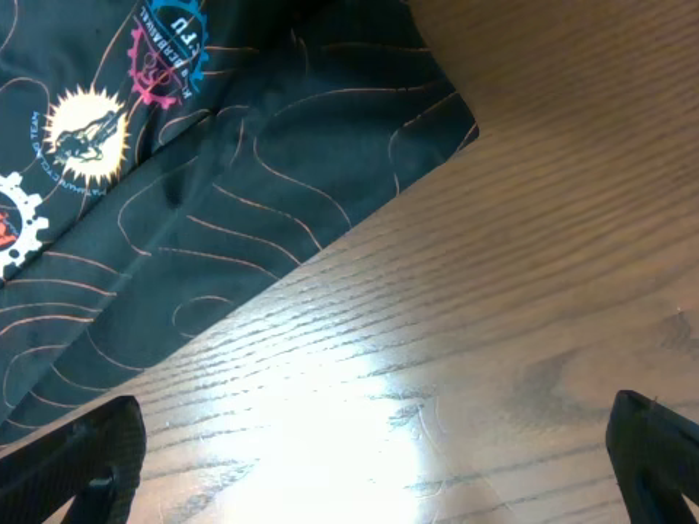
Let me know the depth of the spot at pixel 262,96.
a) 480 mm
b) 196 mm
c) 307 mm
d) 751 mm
b)
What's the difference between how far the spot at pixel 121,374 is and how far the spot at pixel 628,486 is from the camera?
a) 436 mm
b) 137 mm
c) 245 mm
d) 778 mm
b)
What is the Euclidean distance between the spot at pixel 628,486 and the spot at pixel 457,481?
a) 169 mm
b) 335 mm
a)
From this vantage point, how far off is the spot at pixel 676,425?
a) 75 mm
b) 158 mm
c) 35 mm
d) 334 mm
a)
